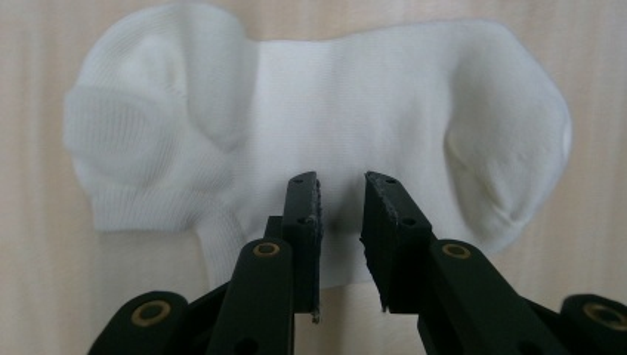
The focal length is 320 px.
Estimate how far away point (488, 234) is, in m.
0.113
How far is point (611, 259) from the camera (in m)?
0.122
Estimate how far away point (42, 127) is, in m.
0.105
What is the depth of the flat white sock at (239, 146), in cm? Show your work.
Actual size ≈ 17.5 cm
Edges: (63, 135), (562, 167)
Apparent size = sqrt((562 - 63)^2 + (167 - 135)^2) = 500 px
Depth = focal length * actual size / apparent size = 320 * 17.5 / 500 = 11.2 cm
